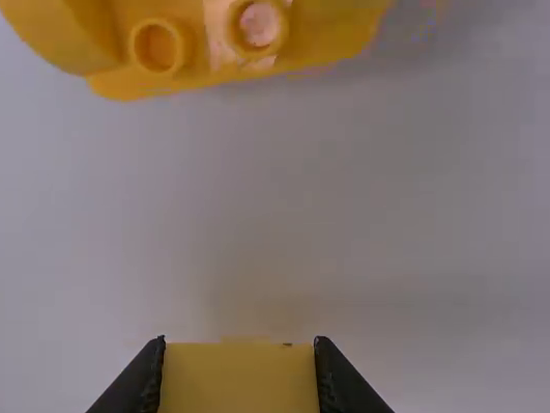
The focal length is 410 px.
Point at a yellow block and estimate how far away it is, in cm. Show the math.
Location: (233, 394)
Opposite edges: (161, 399), (317, 399)
Size in pixels = 317 − 161 = 156 px
Physical size ≈ 3.0 cm
Distance = focal length × physical size / size in pixels = 410 × 3.0 / 156 = 7.9 cm
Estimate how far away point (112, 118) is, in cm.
9.6
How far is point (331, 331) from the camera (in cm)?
11.4
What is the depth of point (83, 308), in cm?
13.3
